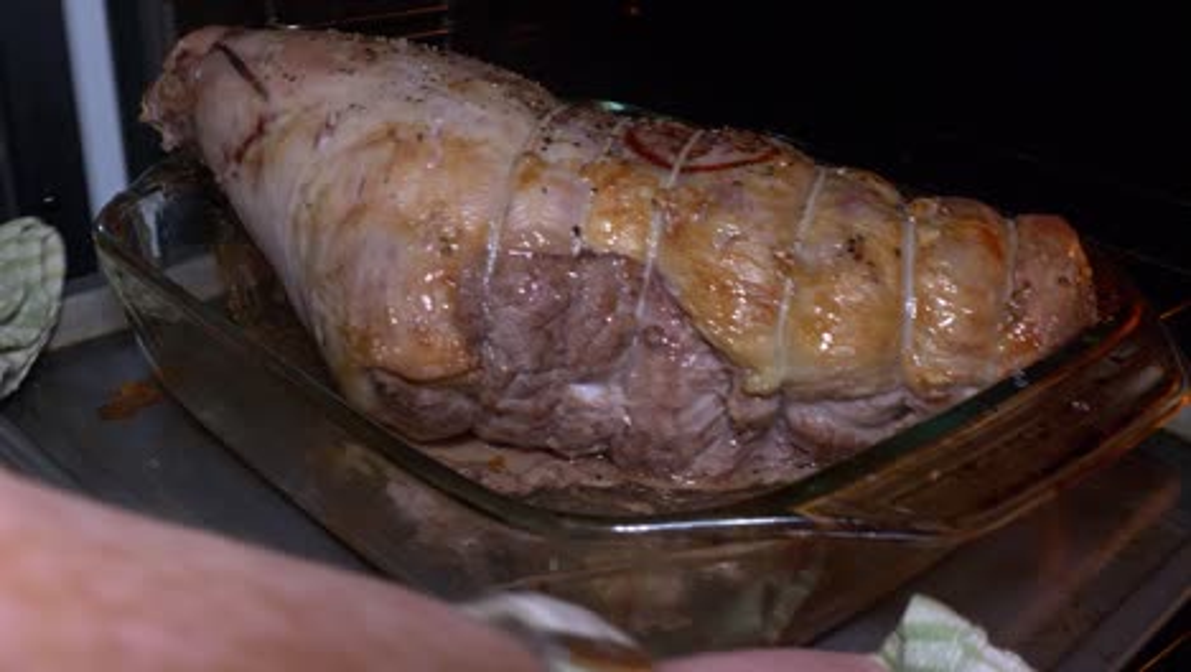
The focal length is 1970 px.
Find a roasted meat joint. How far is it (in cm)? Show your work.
Pixel: (601, 266)
Opposite edges: (143, 113), (1052, 350)
Size in pixels = sqrt((1052 - 143)**2 + (350 - 113)**2) = 939 px
Actual size ~ 33.8 cm
Distance from the camera = focal length * actual size / size in pixels = 1970 * 33.8 / 939 = 70.9 cm
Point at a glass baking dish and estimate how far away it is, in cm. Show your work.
Pixel: (629, 553)
Opposite edges: (171, 393), (1149, 431)
Size in pixels = sqrt((1149 - 171)**2 + (431 - 393)**2) = 979 px
Actual size ~ 32.2 cm
Distance from the camera = focal length * actual size / size in pixels = 1970 * 32.2 / 979 = 64.8 cm
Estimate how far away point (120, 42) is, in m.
0.803
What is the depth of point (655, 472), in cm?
73.0
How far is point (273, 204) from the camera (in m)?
0.755
